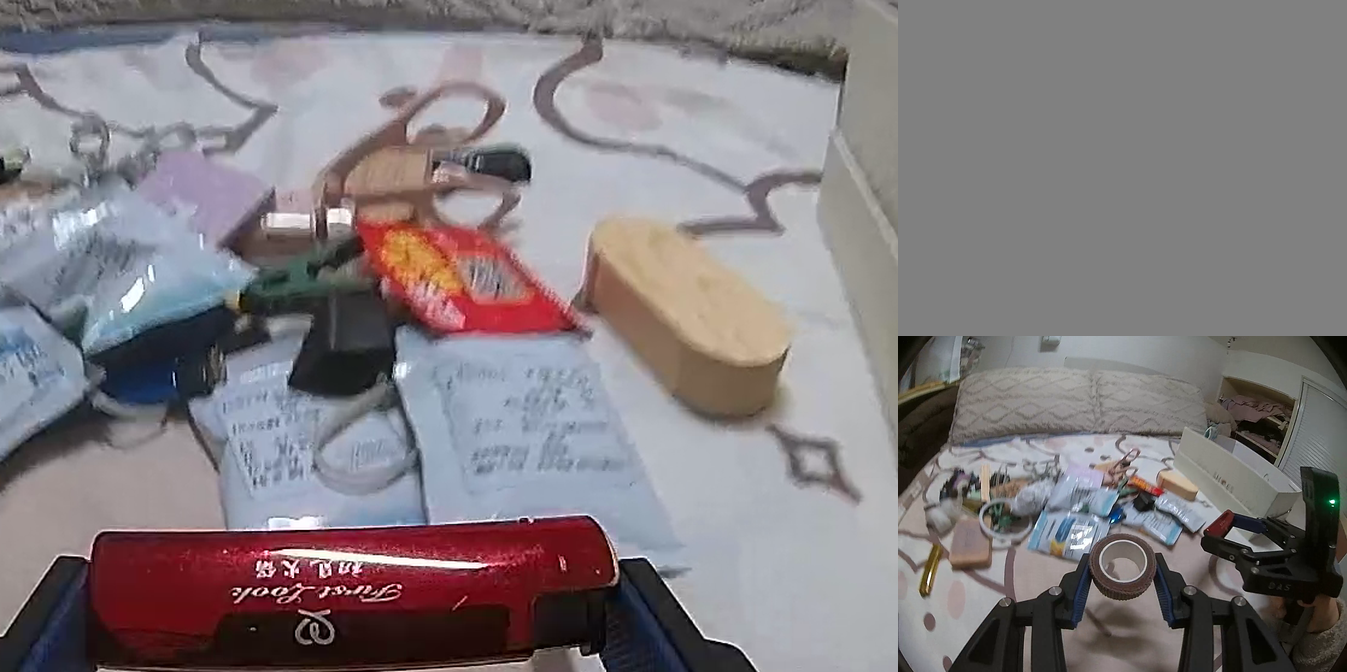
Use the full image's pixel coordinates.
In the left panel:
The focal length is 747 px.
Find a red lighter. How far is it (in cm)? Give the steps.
Location: (348, 598)
Edges: (350, 530), (355, 671)
Apparent size = sqrt((355 - 350)**2 + (671 - 530)**2) = 141 px
True size ~ 2.1 cm
Depth = focal length * true size / apparent size = 747 * 2.1 / 141 = 11.1 cm
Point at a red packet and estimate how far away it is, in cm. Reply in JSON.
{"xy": [462, 277], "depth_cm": 25.4}
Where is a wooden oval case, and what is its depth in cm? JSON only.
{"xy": [691, 313], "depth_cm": 22.0}
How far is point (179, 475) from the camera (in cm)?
21.5
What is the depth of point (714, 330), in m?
0.21
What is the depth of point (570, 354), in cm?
22.9
